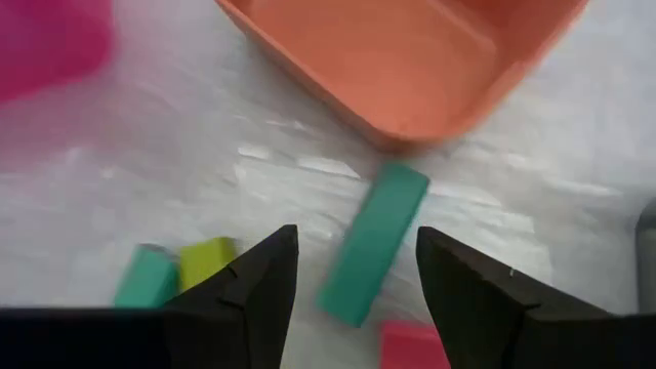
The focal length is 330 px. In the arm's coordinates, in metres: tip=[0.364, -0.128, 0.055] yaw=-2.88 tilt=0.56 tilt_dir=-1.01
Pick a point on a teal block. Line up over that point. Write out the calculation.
Teal block: pixel (387, 210)
Going straight down, the gripper lands at: (369, 242)
Error right in the picture ~ 0.009 m
Error up in the picture ~ 0.015 m
Picture right, in the arm's axes = (cos(yaw), sin(yaw)) = (cos(-2.88), sin(-2.88)) = (-0.966, -0.259)
Picture up, in the arm's axes = (-sin(yaw), cos(yaw)) = (0.259, -0.966)
Move = error right * picture right + error up * picture up = 0.009 * (-0.966, -0.259) + 0.015 * (0.259, -0.966) = (-0.005, -0.017) m
Target = tip + move = (0.364, -0.128) + (-0.005, -0.017) = (0.359, -0.145) m
Length of the move = sqrt((-0.005)**2 + (-0.017)**2) = 0.018 m
Lined up to begin with (within 0.02 m)? 0.018 < 0.02, so yes
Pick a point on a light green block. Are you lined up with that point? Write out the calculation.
Light green block: pixel (208, 255)
Going straight down, the gripper lands at: (369, 242)
Error right in the picture ~ -0.079 m
Error up in the picture ~ -0.007 m
Picture right, in the arm's axes = (cos(yaw), sin(yaw)) = (cos(-2.88), sin(-2.88)) = (-0.966, -0.259)
Picture up, in the arm's axes = (-sin(yaw), cos(yaw)) = (0.259, -0.966)
Move = error right * picture right + error up * picture up = -0.079 * (-0.966, -0.259) + (-0.007) * (0.259, -0.966) = (0.075, 0.027) m
Target = tip + move = (0.364, -0.128) + (0.075, 0.027) = (0.439, -0.101) m
Length of the move = sqrt(0.075**2 + 0.027**2) = 0.080 m
Lined up (within 0.02 m)? 0.080 >= 0.02, so no
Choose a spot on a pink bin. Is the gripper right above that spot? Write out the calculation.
Pink bin: pixel (55, 31)
Going straight down, the gripper lands at: (369, 242)
Error right in the picture ~ -0.160 m
Error up in the picture ~ 0.109 m
Picture right, in the arm's axes = (cos(yaw), sin(yaw)) = (cos(-2.88), sin(-2.88)) = (-0.966, -0.259)
Picture up, in the arm's axes = (-sin(yaw), cos(yaw)) = (0.259, -0.966)
Move = error right * picture right + error up * picture up = -0.160 * (-0.966, -0.259) + 0.109 * (0.259, -0.966) = (0.183, -0.064) m
Target = tip + move = (0.364, -0.128) + (0.183, -0.064) = (0.547, -0.192) m
Length of the move = sqrt(0.183**2 + (-0.064)**2) = 0.194 m
Lined up (within 0.02 m)? 0.194 >= 0.02, so no
